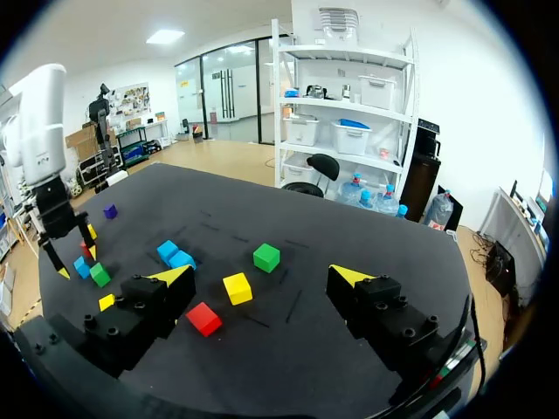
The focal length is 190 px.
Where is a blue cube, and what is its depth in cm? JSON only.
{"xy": [168, 249], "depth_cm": 27.5}
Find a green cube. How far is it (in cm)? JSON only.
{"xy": [266, 255], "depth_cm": 26.9}
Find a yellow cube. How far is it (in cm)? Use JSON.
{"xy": [238, 287], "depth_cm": 22.0}
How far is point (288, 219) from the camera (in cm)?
39.0
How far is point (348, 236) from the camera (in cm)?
34.0
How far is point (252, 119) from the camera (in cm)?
340.9
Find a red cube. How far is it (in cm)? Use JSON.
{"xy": [201, 316], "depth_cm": 18.1}
